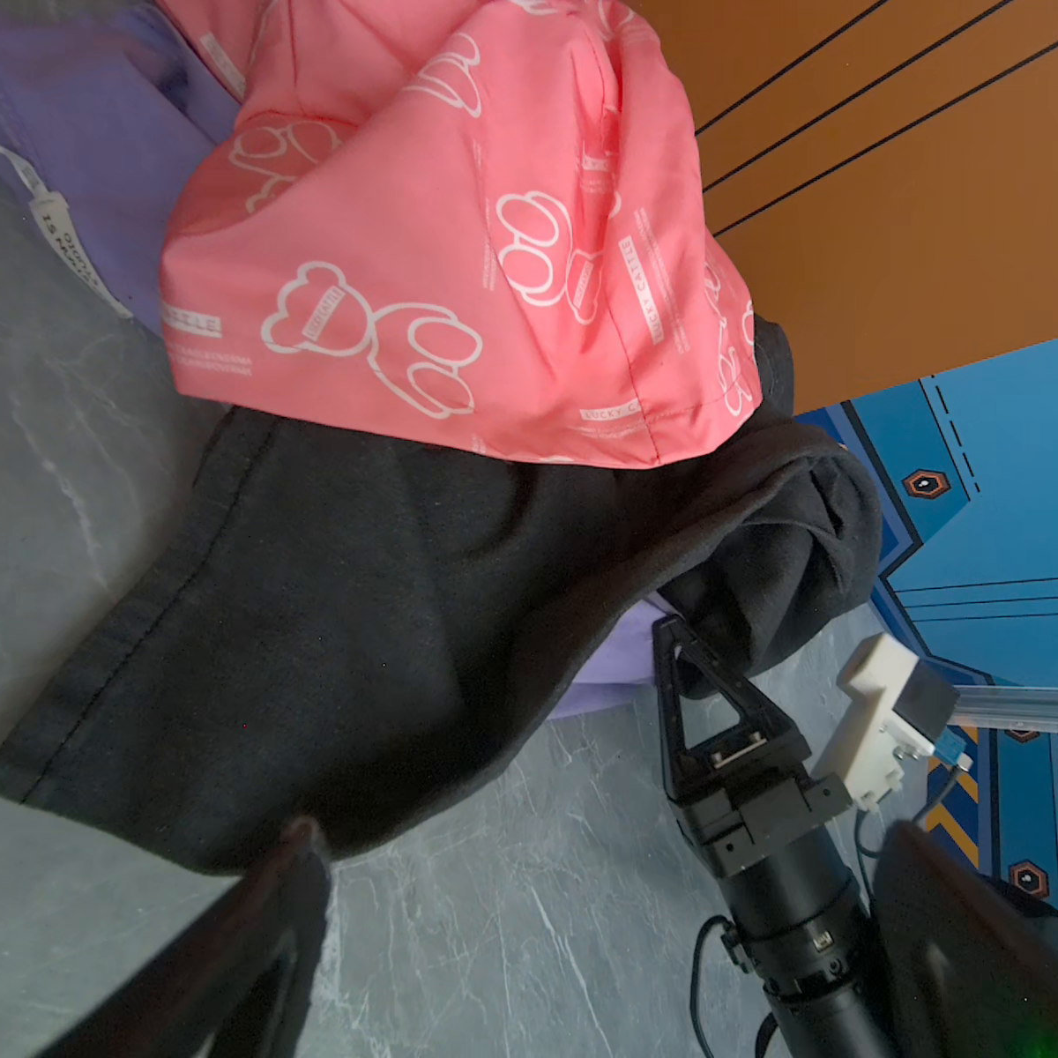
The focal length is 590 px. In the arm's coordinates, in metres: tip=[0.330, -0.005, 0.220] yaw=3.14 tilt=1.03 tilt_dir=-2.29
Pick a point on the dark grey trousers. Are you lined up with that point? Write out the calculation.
Dark grey trousers: pixel (350, 622)
Going straight down, the gripper lands at: (230, 759)
Error right in the image ≈ 0.030 m
Error up in the image ≈ 0.046 m
Image right, in the arm's axes = (cos(yaw), sin(yaw)) = (cos(3.14), sin(3.14)) = (-1.000, 0.002)
Image up, in the arm's axes = (-sin(yaw), cos(yaw)) = (-0.002, -1.000)
Move = error right · image right + error up · image up = 0.030 · (-1.000, 0.002) + 0.046 · (-0.002, -1.000) = (-0.030, -0.046) m
Target = tip + move = (0.330, -0.005) + (-0.030, -0.046) = (0.300, -0.051) m
Length of the move = √((-0.030)² + (-0.046)²) = 0.055 m
Lined up (within 0.02 m)? 0.055 ≥ 0.02, so no
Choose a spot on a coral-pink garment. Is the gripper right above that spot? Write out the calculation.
Coral-pink garment: pixel (460, 230)
Going straight down, the gripper lands at: (230, 759)
Error right in the image ≈ -0.001 m
Error up in the image ≈ 0.134 m
Image right, in the arm's axes = (cos(yaw), sin(yaw)) = (cos(3.14), sin(3.14)) = (-1.000, 0.002)
Image up, in the arm's axes = (-sin(yaw), cos(yaw)) = (-0.002, -1.000)
Move = error right · image right + error up · image up = -0.001 · (-1.000, 0.002) + 0.134 · (-0.002, -1.000) = (0.001, -0.134) m
Target = tip + move = (0.330, -0.005) + (0.001, -0.134) = (0.331, -0.139) m
Length of the move = √(0.001² + (-0.134)²) = 0.134 m
Lined up (within 0.02 m)? 0.134 ≥ 0.02, so no
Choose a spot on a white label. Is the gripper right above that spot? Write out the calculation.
White label: pixel (57, 230)
Going straight down, the gripper lands at: (230, 759)
Error right in the image ≈ -0.073 m
Error up in the image ≈ 0.167 m
Image right, in the arm's axes = (cos(yaw), sin(yaw)) = (cos(3.14), sin(3.14)) = (-1.000, 0.002)
Image up, in the arm's axes = (-sin(yaw), cos(yaw)) = (-0.002, -1.000)
Move = error right · image right + error up · image up = -0.073 · (-1.000, 0.002) + 0.167 · (-0.002, -1.000) = (0.073, -0.167) m
Target = tip + move = (0.330, -0.005) + (0.073, -0.167) = (0.403, -0.172) m
Length of the move = √(0.073² + (-0.167)²) = 0.182 m
Lined up (within 0.02 m)? 0.182 ≥ 0.02, so no
